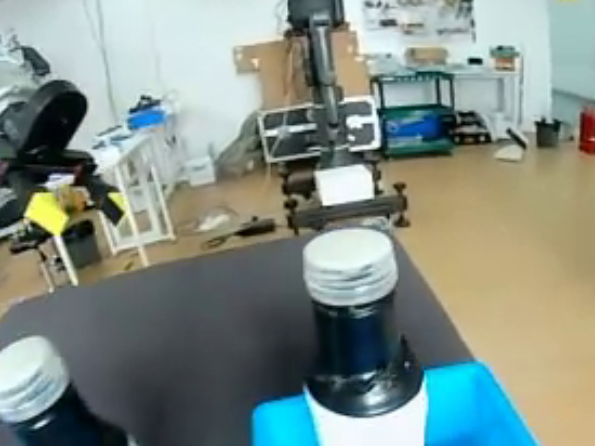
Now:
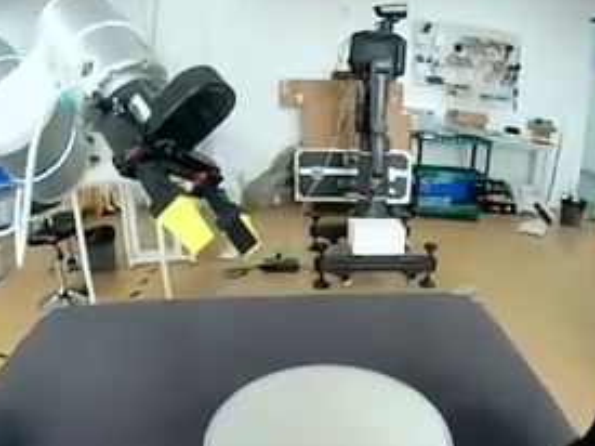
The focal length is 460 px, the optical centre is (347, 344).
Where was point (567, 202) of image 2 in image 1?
[541, 124]
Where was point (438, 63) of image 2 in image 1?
[388, 6]
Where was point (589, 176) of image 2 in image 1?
[561, 95]
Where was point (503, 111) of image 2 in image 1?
[462, 43]
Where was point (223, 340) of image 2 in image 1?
[143, 305]
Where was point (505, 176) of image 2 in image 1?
[474, 107]
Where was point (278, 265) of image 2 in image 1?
[254, 228]
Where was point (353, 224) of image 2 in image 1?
[319, 176]
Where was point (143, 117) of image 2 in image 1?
[13, 136]
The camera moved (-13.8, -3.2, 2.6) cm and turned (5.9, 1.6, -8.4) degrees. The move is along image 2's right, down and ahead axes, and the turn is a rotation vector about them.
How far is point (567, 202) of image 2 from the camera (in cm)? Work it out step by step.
In image 1: (541, 124)
Lens distortion: too large to triangulate
Depth by eye: about 383.6 cm
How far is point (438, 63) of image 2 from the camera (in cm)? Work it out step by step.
In image 1: (388, 6)
Lens distortion: too large to triangulate
Depth by eye: about 360.5 cm
